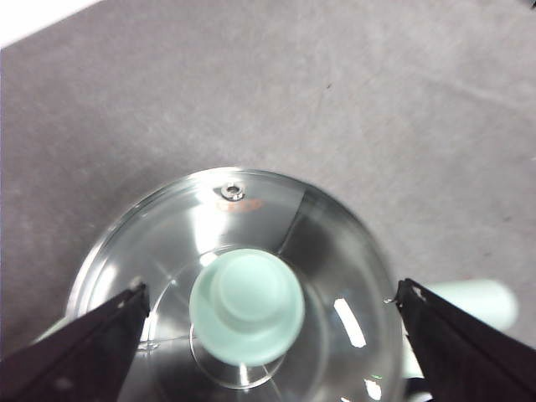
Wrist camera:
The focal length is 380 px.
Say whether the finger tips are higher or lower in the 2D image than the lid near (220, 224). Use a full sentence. The finger tips are lower in the 2D image.
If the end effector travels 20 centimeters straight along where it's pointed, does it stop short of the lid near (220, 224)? no
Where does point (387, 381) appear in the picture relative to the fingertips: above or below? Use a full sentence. Point (387, 381) appears below the fingertips in the picture.
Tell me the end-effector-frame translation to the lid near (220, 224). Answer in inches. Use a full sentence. The gripper should go 1.3 inches left, 0.9 inches down and 4.1 inches forward.
